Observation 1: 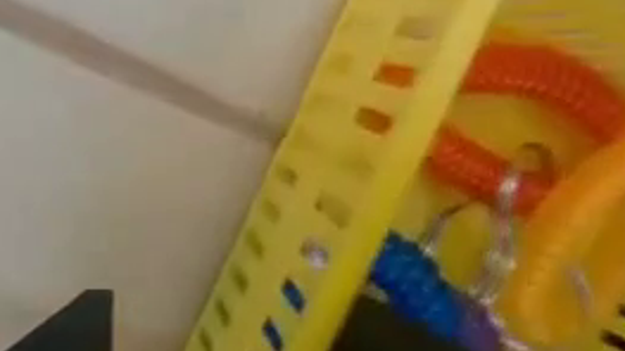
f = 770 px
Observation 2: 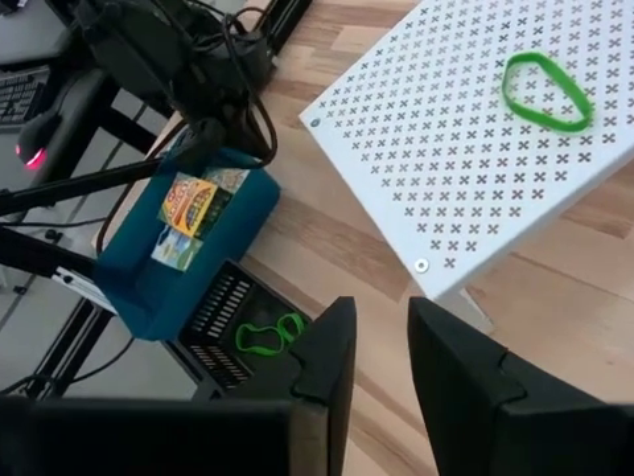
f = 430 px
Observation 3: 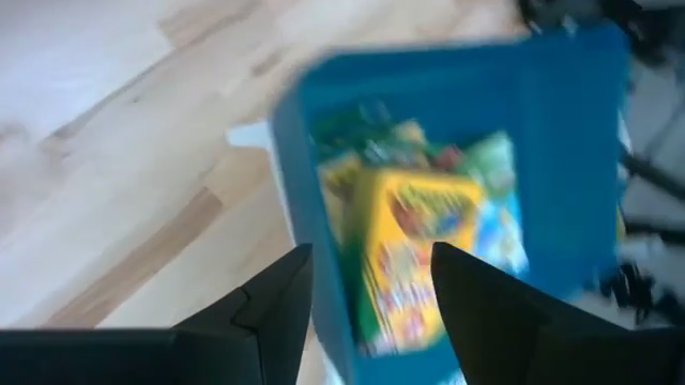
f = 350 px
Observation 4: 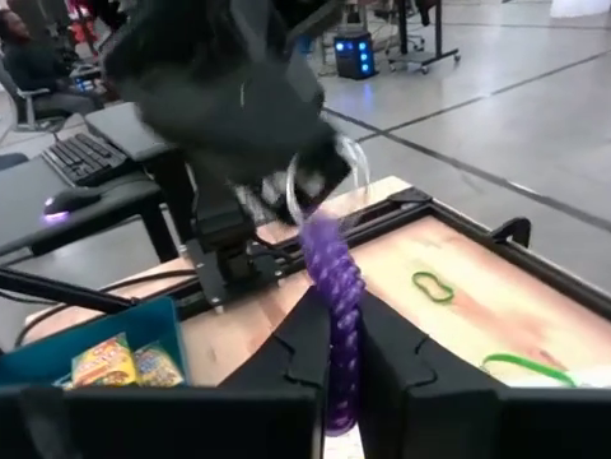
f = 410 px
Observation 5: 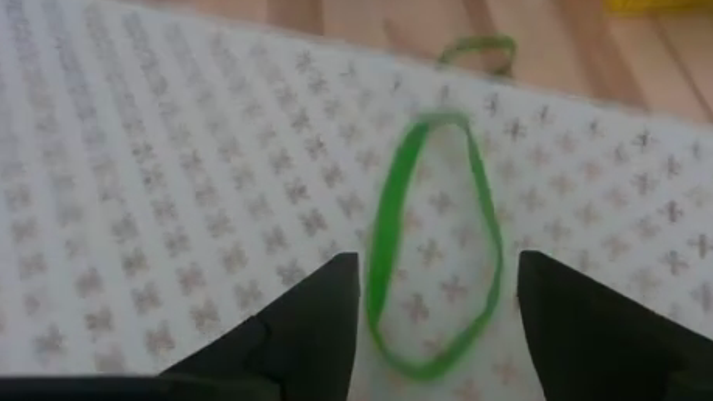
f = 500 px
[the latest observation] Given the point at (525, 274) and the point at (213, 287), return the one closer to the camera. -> Should be the point at (525, 274).
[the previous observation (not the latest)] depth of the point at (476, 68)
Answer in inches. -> Depth: 182.3 inches.
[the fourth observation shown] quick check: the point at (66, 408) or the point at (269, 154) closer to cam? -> The point at (66, 408) is nearer the lens.
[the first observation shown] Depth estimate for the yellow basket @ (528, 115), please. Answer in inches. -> Close to 6.8 inches.
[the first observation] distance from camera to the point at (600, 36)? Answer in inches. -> Approximately 5.9 inches.
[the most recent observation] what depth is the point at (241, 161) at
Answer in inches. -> It's about 5.8 inches away.
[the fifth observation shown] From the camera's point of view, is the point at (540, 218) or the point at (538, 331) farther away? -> Farther: the point at (540, 218)
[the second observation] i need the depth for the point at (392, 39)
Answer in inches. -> 14.1 inches.
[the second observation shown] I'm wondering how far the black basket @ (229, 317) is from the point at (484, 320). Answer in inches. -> 11.3 inches
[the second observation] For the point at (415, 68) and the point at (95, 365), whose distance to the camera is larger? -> Looks like the point at (95, 365).
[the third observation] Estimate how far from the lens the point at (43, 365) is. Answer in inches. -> The depth is 1.4 inches.
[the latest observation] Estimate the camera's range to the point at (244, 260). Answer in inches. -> 5.2 inches, roughly.
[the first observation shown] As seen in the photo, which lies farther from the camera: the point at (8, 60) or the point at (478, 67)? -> The point at (478, 67), it's more distant.
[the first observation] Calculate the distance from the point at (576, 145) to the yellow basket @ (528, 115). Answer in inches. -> Close to 0.5 inches.
